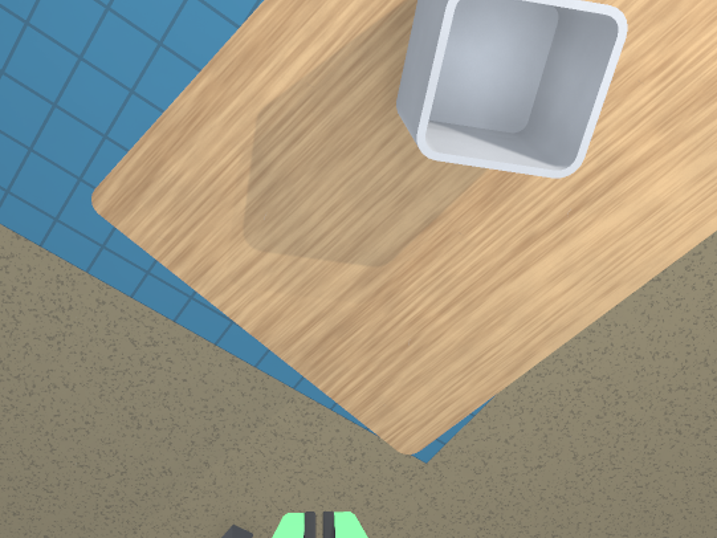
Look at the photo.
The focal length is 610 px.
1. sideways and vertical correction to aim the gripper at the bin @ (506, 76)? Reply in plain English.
13.5 centimetres right and 0.0 centimetres up should do it.
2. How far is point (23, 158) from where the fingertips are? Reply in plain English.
Distance is 42.8 centimetres.
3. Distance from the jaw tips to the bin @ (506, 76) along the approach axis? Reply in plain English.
Roughly 36.6 centimetres.
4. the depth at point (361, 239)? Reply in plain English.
46.9 centimetres, roughly.
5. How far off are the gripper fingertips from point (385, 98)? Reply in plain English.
Around 37.3 centimetres, I'd say.
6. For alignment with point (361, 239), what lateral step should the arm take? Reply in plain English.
3.8 centimetres right.
